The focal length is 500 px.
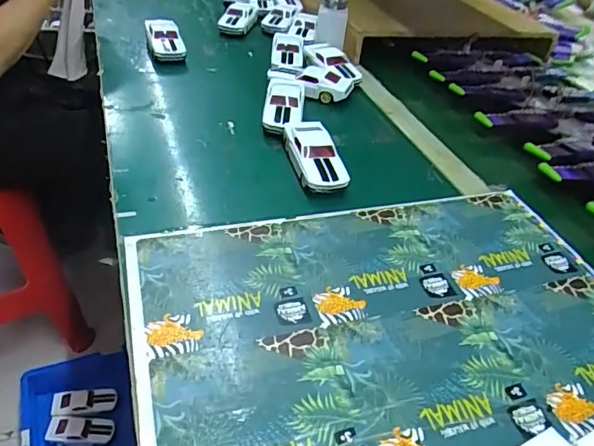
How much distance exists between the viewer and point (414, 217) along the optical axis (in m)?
0.553

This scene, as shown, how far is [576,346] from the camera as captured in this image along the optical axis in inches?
16.92

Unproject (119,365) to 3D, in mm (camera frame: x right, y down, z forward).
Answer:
(-409, 328, 1145)

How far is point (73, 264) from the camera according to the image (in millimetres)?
1243

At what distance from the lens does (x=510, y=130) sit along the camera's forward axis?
29.77 inches

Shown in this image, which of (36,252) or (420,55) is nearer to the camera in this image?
(420,55)

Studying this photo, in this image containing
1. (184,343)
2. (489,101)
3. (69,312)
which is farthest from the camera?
(69,312)

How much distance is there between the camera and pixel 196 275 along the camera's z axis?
1.519 ft

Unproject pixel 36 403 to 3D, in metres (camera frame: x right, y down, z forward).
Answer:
(-0.575, 0.397, 1.099)

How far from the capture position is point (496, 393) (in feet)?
1.277

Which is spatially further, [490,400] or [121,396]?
[121,396]

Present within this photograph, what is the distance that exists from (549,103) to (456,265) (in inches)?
16.50

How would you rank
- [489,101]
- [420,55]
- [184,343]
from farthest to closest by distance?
[420,55] > [489,101] > [184,343]

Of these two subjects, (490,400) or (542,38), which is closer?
(490,400)

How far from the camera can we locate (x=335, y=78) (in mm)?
750

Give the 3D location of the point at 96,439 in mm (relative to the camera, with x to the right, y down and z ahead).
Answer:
(-430, 464, 1069)

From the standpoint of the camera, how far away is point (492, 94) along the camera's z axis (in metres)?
0.740

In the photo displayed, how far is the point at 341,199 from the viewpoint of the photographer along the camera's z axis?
1.821ft

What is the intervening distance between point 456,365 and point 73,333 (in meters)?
1.124

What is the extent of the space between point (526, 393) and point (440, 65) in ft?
1.941

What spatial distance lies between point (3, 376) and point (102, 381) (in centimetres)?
25.2

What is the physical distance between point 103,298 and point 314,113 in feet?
2.735

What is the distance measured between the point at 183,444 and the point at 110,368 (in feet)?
2.955
